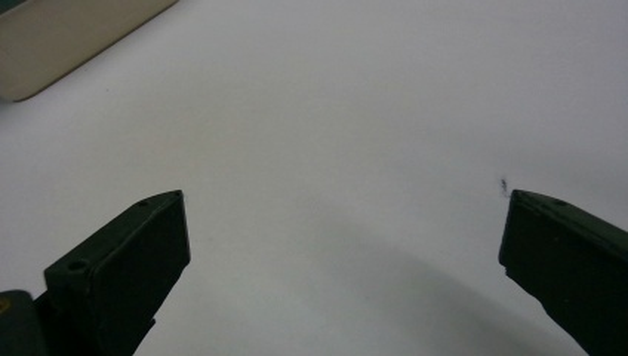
Given 0.2 meters, is the point at <262, 319> nearer the camera than that?
A. Yes
B. No
A

How far is the point at <333, 86> from where the picture was taken?
A. 0.432 meters
B. 0.823 meters
C. 0.227 meters
C

Find the depth of the point at <456, 143>.
A. 0.170 meters
B. 0.038 meters
C. 0.080 meters
D. 0.018 meters
A

For this image, determine the depth of the point at <594, 66>.
A. 0.177 meters
B. 0.383 meters
A

